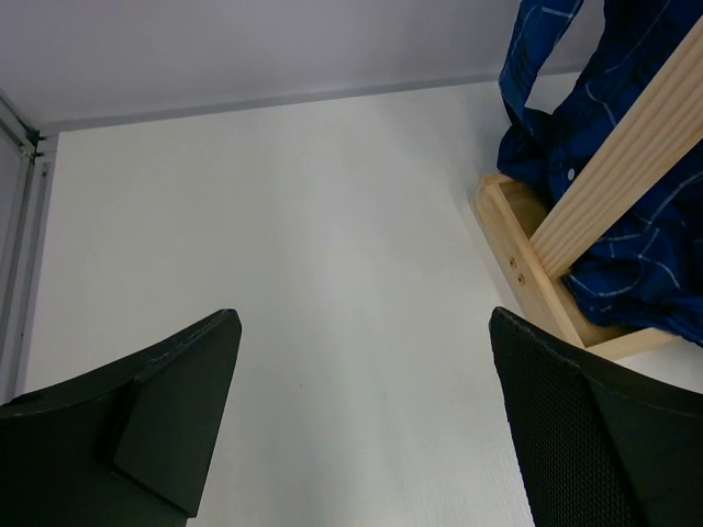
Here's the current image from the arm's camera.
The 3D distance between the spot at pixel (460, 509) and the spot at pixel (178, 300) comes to 0.355 m.
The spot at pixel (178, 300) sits 0.473 m from the camera.
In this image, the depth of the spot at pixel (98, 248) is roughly 0.500 m.
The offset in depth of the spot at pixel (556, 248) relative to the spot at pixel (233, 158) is -0.146 m.
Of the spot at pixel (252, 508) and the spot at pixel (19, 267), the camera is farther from the spot at pixel (19, 267).
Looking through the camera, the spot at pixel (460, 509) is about 0.386 m away.
